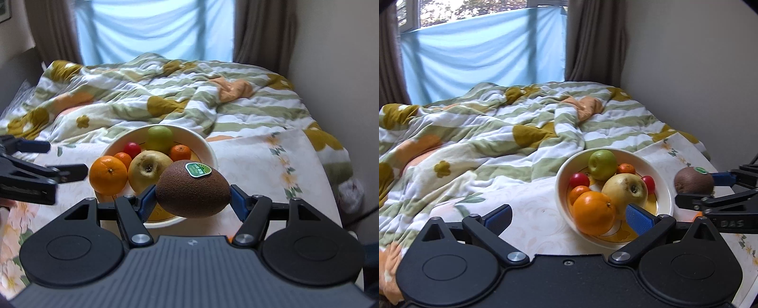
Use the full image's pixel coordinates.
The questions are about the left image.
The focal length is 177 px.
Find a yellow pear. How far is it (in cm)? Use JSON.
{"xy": [148, 171], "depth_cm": 22.3}
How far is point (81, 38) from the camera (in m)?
1.061
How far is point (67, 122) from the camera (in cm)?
62.4
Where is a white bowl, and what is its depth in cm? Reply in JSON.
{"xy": [208, 147], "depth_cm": 28.5}
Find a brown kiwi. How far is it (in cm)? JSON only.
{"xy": [193, 190], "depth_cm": 11.3}
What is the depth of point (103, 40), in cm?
115.8
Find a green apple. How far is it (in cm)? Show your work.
Pixel: (160, 136)
Edges: (147, 136), (173, 142)
Apparent span = √((173 − 147)² + (142 − 136)²) = 27 px
Actual span ≈ 4.5 cm
Depth = focal length × actual span ÷ apparent span = 177 × 4.5 ÷ 27 = 29.5 cm
